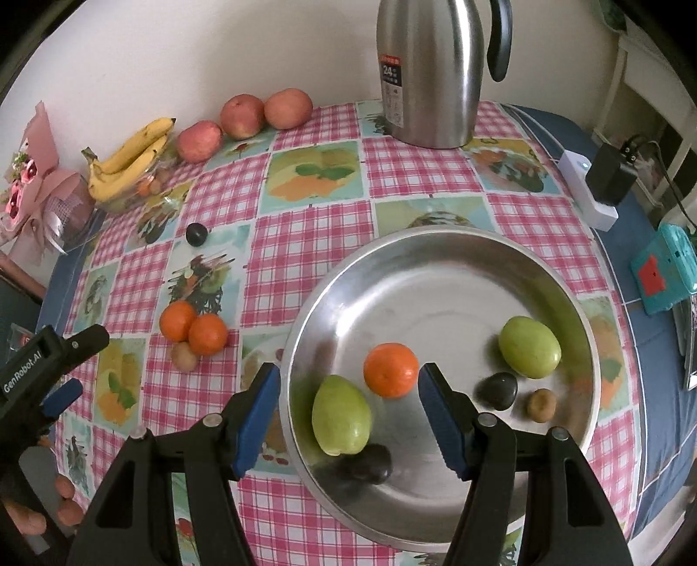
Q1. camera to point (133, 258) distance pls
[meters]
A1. 0.289 meters.

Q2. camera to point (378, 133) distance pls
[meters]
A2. 0.310 meters.

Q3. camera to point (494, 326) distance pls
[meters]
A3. 0.187 meters.

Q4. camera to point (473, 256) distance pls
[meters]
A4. 0.196 meters.

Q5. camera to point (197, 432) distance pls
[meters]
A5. 0.065 meters.

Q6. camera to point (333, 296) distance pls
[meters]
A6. 0.191 meters.

